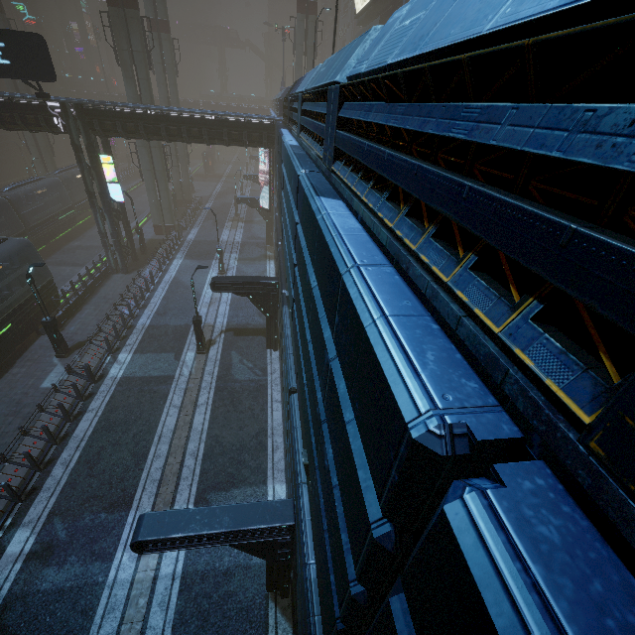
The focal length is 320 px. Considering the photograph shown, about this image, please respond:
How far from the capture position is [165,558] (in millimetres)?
10680

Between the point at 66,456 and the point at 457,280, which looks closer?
the point at 457,280

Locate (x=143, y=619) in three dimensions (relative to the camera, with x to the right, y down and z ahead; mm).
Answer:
(-5137, 8913, 9367)

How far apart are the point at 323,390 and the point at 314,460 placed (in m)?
1.41

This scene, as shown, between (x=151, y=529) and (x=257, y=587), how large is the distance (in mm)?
5411

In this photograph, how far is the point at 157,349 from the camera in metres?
19.2

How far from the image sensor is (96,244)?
33875 millimetres

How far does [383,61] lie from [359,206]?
1388 millimetres

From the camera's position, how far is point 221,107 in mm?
65938

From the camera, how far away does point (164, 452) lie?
45.2ft

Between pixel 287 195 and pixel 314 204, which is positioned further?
pixel 287 195

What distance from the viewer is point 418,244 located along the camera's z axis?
224cm

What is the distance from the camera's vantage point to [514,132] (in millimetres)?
1391

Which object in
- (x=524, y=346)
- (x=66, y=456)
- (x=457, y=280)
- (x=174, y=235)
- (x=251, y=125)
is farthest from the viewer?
(x=174, y=235)

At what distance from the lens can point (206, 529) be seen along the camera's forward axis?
7.09 m

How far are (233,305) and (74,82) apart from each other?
7757 cm

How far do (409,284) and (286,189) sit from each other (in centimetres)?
870

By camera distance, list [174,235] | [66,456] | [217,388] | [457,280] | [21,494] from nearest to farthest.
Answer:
[457,280] → [21,494] → [66,456] → [217,388] → [174,235]

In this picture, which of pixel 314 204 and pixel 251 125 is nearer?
pixel 314 204

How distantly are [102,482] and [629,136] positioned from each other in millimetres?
16501

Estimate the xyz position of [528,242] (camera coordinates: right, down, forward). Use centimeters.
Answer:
(86, -30, 129)

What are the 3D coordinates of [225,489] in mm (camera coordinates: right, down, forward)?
(-3665, 6875, 12680)

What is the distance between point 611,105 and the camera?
1035 millimetres
